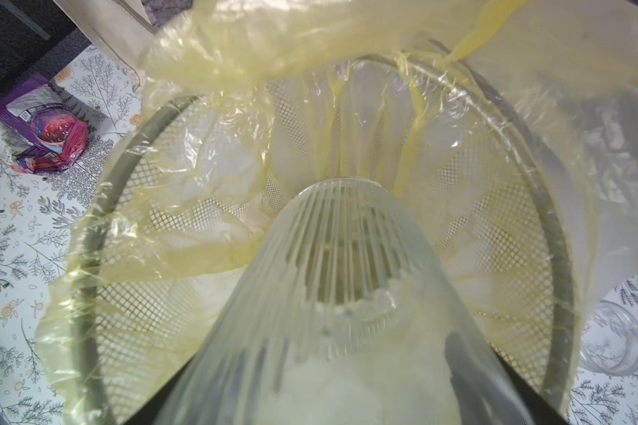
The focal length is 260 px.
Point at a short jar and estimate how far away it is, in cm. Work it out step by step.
Position in the image: (610, 346)
Endpoints: (606, 374), (623, 307)
Size in the image = √((623 − 606)² + (374 − 307)²) = 69 px
Actual size ≈ 9.3 cm
Distance = focal length × actual size / size in the image = 260 × 9.3 / 69 = 35.0 cm
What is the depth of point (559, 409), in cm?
11.3
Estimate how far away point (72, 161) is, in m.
0.41
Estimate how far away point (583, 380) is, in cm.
35.6
